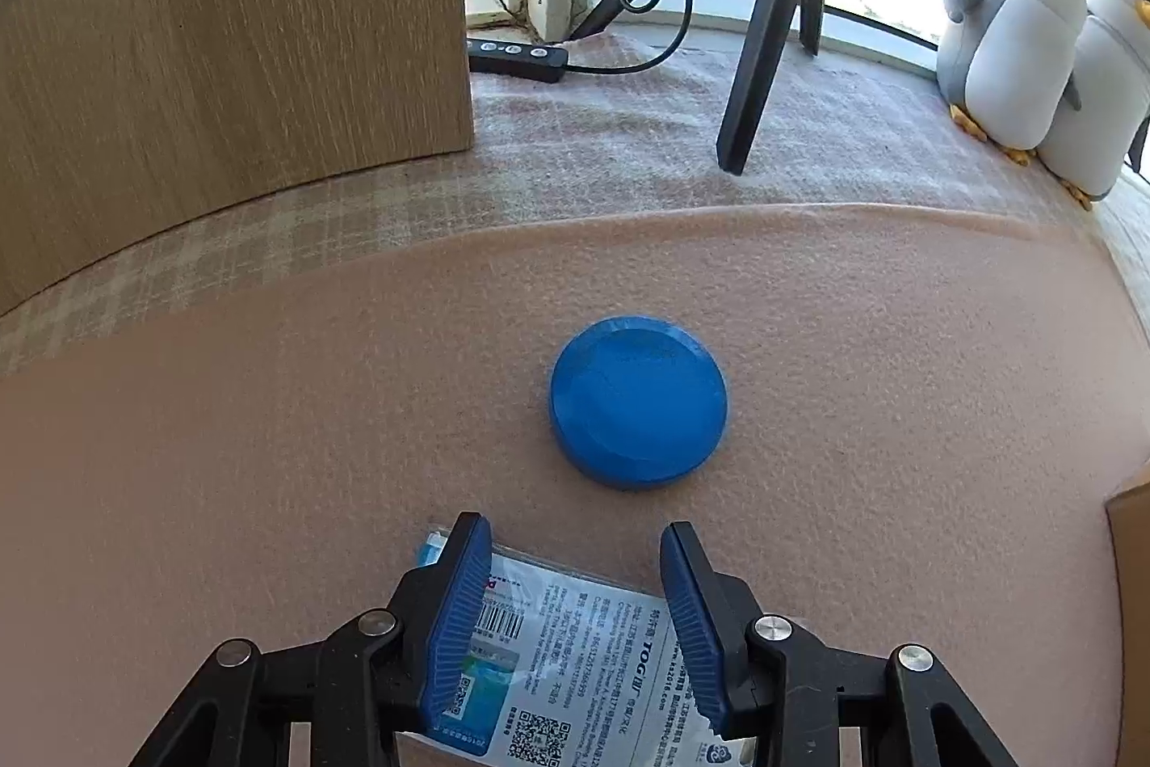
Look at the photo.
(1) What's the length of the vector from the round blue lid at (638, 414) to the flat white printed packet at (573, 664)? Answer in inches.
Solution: 2.7
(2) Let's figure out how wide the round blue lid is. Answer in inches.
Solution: 2.0
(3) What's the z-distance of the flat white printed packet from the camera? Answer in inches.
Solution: 4.4
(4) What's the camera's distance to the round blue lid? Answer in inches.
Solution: 5.2
